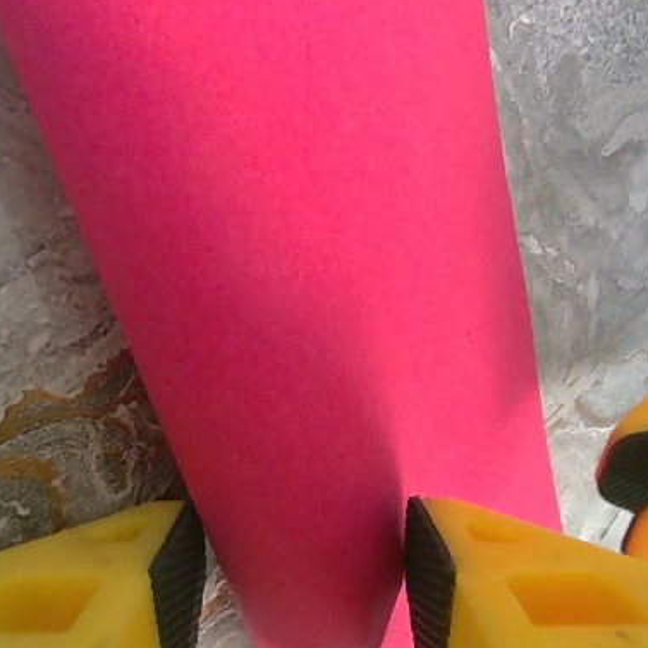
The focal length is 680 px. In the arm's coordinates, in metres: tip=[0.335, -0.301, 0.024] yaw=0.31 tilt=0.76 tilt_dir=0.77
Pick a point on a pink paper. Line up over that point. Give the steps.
Pink paper: pixel (256, 73)
Where the gripper would land: (303, 535)
Gap right in the image: about -0.015 m
Gap up in the image: about 0.058 m
Image right, in the arm's axes = (cos(yaw), sin(yaw)) = (cos(0.31), sin(0.31)) = (0.952, 0.305)
Image up, in the arm's axes = (-sin(yaw), cos(yaw)) = (-0.305, 0.952)
Move = gap right * image right + gap up * image up = -0.015 * (0.952, 0.305) + 0.058 * (-0.305, 0.952) = (-0.032, 0.051) m
New position = tip + move = (0.335, -0.301) + (-0.032, 0.051) = (0.303, -0.250) m
Length of the move = sqrt((-0.032)^2 + 0.051^2) = 0.060 m
Lined up already (within 0.02 m)? 0.060 >= 0.02, so no
